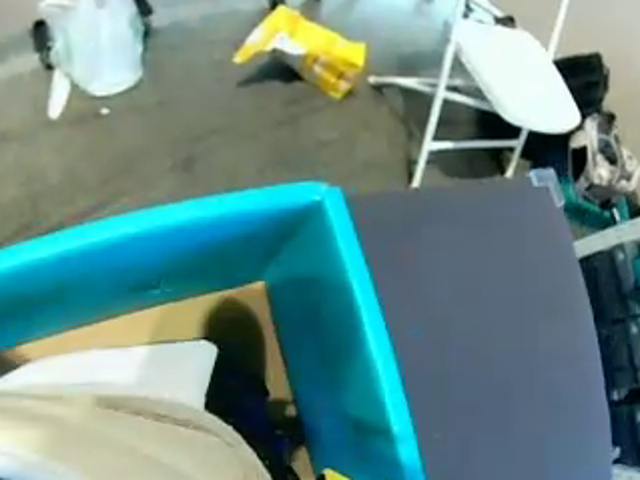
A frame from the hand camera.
From the camera, how far is the point at x=464, y=420, in cm? No need to be exact.
Answer: I'd say 30 centimeters.
From the camera, how far is the box at pixel x=317, y=296, in cm? No need to be exact.
Answer: I'd say 18 centimeters.
From the camera, how far is the point at x=566, y=322, in cm? No need to be exact.
Answer: I'd say 36 centimeters.
From the camera, how far is the point at x=368, y=366, in cm? No need to be exact.
Answer: I'd say 14 centimeters.
